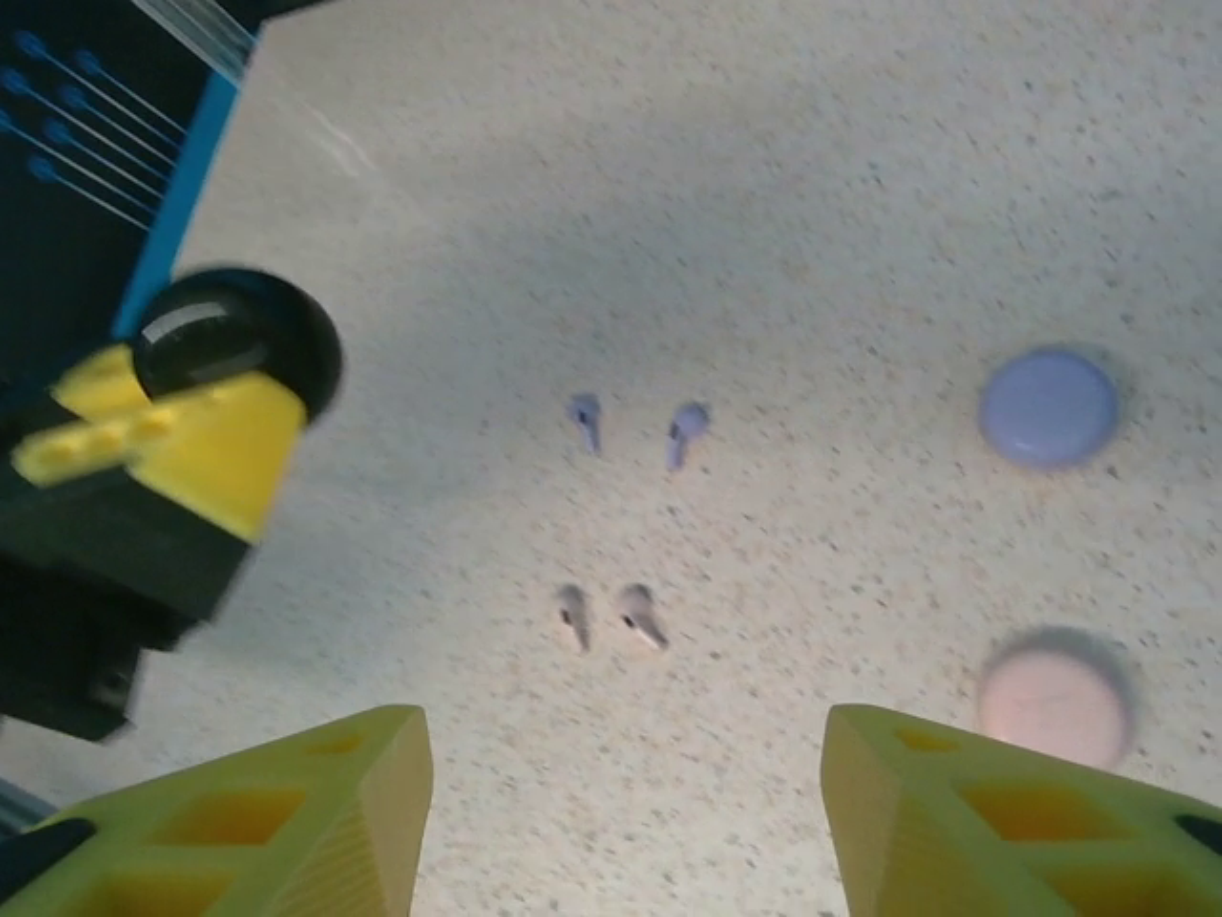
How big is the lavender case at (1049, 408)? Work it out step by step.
Real size ≈ 5.0 cm
Edges: (1049, 348), (1049, 469)
Size in the image = 469 - 348 = 121 px
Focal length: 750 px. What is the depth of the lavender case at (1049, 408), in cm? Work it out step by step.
Distance from the camera = focal length × real size / size in the image = 750 × 5.0 / 121 = 31.0 cm
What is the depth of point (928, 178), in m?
0.369
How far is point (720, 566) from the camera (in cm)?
35.7
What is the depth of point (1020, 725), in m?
0.269
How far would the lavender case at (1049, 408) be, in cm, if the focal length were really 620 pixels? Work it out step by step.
Distance from the camera = focal length × real size / size in the image = 620 × 5.0 / 121 = 25.6 cm
